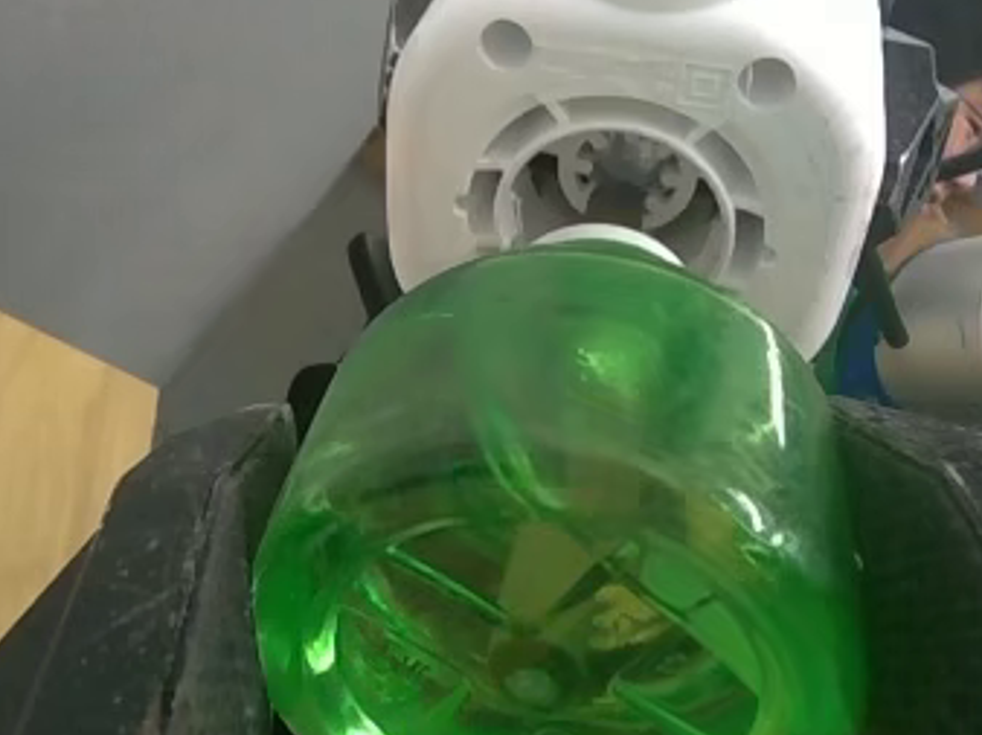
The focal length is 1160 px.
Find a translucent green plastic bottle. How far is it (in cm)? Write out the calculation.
Position in the image: (553, 579)
Edge pixels: (256, 580), (847, 531)
Size in pixels = √((847 − 256)² + (580 − 531)²) = 593 px
True size ≈ 4.2 cm
Depth = focal length × true size ÷ size in pixels = 1160 × 4.2 ÷ 593 = 8.2 cm
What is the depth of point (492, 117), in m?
0.12
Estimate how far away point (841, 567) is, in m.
0.08
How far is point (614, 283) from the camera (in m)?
0.09
